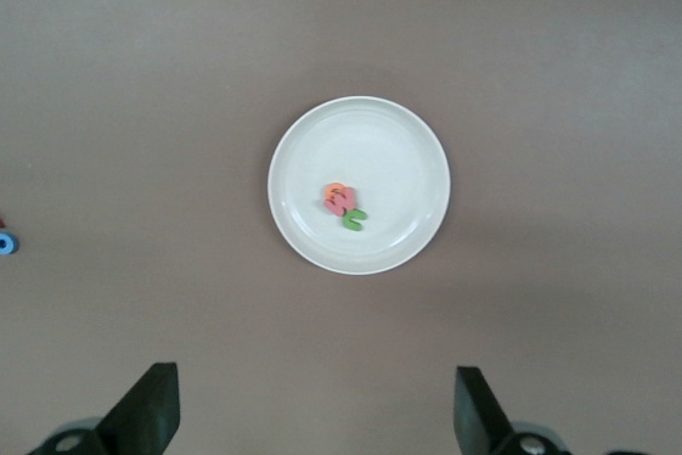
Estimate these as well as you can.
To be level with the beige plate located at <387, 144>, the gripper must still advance 371 mm.
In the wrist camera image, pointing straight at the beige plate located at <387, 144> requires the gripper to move up.
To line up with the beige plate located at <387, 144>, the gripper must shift right.
